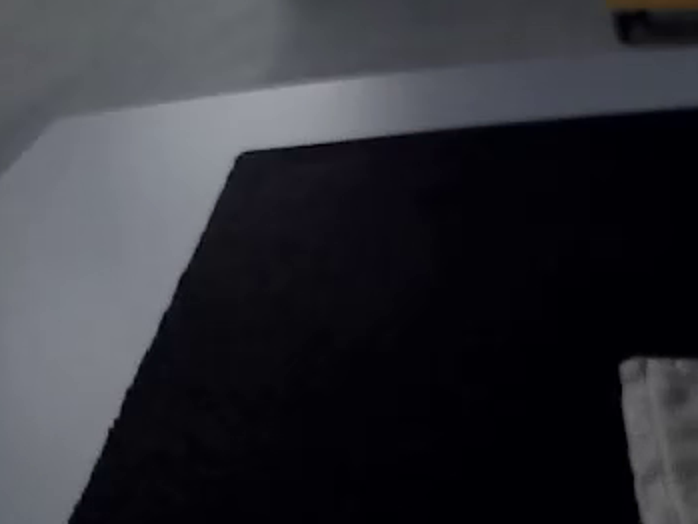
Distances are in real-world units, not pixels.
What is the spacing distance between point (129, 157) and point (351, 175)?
9.80 inches

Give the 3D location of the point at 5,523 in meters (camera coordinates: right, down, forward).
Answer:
(-0.162, 0.123, 0.487)

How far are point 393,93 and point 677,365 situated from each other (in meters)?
0.570

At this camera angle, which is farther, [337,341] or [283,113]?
[283,113]

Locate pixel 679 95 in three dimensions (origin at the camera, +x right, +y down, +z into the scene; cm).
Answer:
(29.2, -14.8, 92.8)

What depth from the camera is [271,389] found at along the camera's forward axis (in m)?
0.568

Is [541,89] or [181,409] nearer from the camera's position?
[181,409]

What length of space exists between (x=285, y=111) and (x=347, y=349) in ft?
1.604

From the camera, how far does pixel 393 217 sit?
2.477ft

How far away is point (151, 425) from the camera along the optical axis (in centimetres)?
55.3

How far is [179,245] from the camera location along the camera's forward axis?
77.1 centimetres

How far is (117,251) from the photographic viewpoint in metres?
0.780

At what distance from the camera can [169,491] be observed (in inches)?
19.51

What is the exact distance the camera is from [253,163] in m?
0.910

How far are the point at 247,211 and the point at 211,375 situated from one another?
0.237 m

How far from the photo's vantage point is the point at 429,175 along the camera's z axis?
2.689 feet

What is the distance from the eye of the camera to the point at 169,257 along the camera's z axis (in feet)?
2.471

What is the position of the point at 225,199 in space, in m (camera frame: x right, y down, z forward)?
(-0.094, -0.048, 0.839)

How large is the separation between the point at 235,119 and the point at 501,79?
259 mm

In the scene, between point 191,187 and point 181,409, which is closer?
point 181,409

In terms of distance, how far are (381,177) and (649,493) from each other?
432 mm
